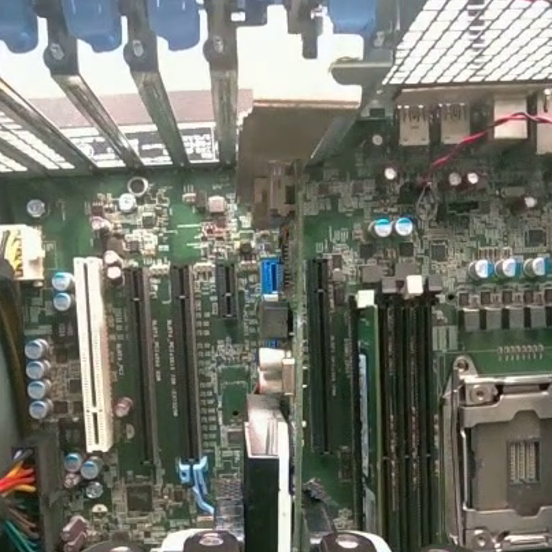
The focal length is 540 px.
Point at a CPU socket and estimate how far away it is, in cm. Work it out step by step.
Position in the image: (521, 433)
Edge pixels: (521, 375), (523, 549)
Size in pixels = √((523 - 521)² + (549 - 375)²) = 174 px
True size ≈ 8.3 cm
Depth = focal length · true size / size in pixels = 540 · 8.3 / 174 = 25.8 cm
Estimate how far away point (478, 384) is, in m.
0.248
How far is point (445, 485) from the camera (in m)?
0.252
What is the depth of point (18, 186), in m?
0.243
